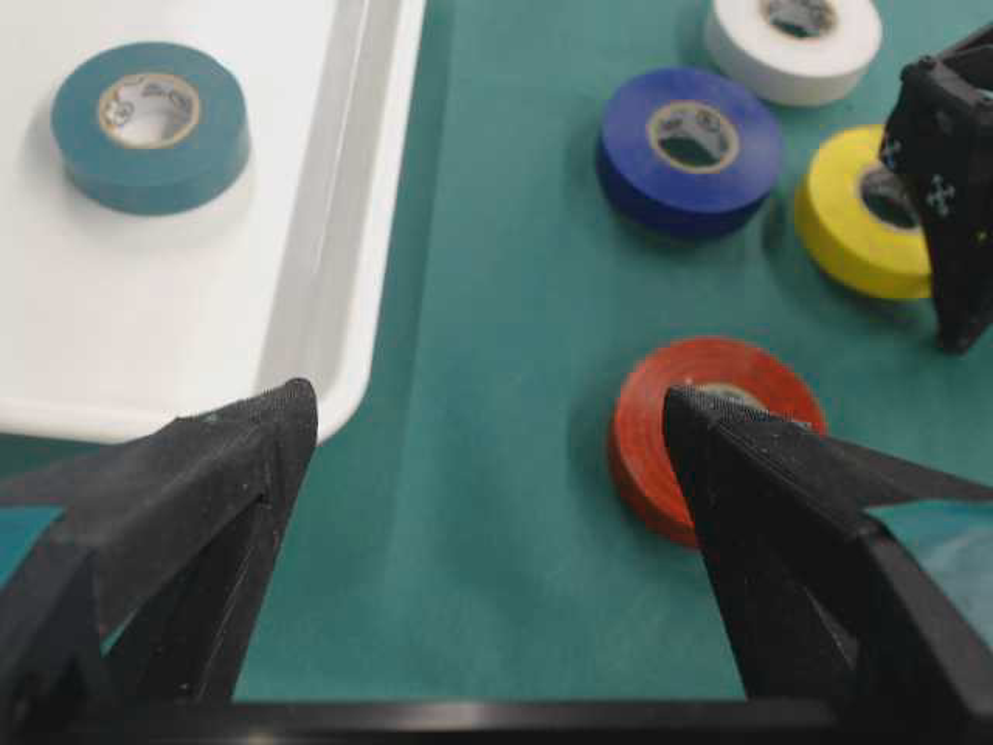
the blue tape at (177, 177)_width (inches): 2.7
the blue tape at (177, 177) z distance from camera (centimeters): 35.6
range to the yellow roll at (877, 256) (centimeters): 37.5
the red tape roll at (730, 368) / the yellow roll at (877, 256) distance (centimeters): 8.3
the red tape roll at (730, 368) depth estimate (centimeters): 34.5
